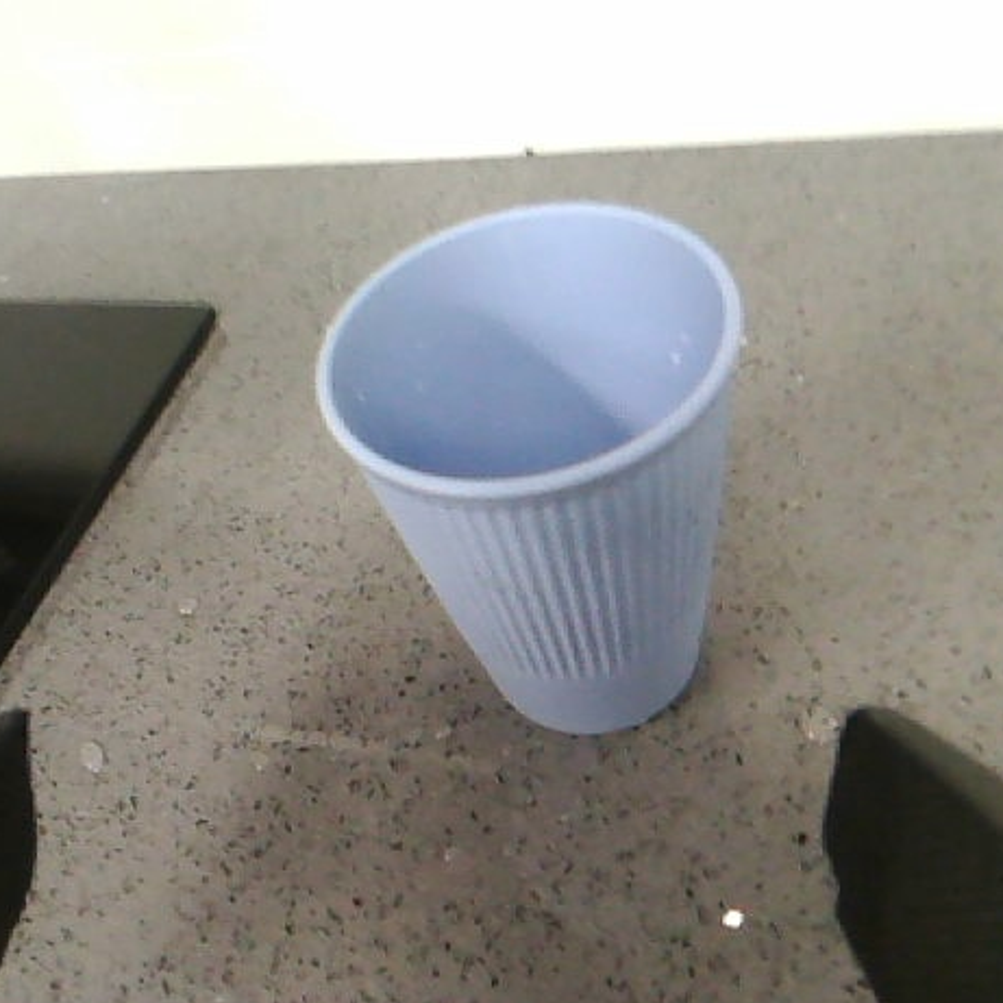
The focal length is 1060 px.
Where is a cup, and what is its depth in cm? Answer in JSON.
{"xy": [549, 479], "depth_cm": 17.9}
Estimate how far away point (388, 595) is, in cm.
31.1
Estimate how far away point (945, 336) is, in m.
0.328
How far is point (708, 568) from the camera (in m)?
0.235
